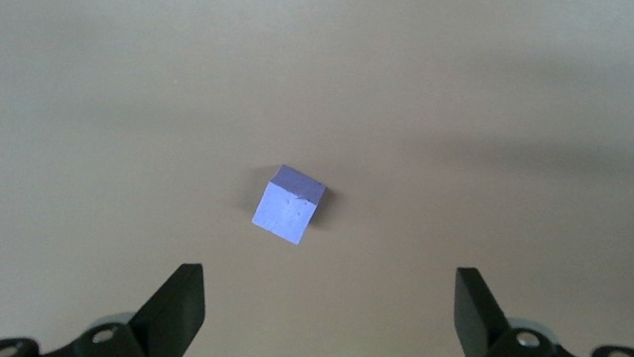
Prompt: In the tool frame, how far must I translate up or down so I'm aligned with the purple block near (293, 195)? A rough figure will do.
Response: 43 mm down.

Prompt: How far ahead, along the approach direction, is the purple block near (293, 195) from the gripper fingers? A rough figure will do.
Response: 327 mm.

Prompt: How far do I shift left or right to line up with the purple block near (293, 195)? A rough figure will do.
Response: 64 mm left.

